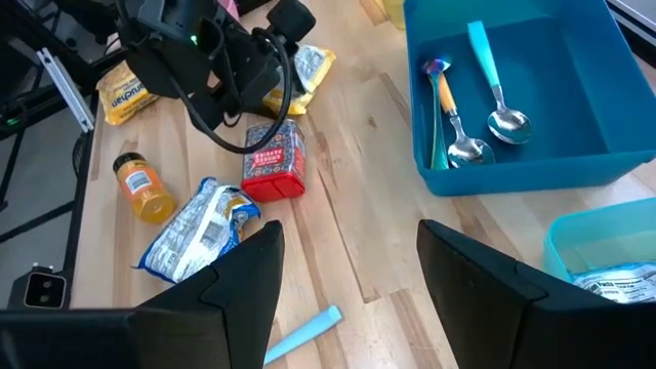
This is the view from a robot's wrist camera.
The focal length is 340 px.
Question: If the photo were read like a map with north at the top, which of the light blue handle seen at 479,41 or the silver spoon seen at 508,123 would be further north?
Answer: the light blue handle

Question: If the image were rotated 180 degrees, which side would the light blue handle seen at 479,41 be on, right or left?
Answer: left

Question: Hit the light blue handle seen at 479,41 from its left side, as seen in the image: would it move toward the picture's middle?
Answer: no

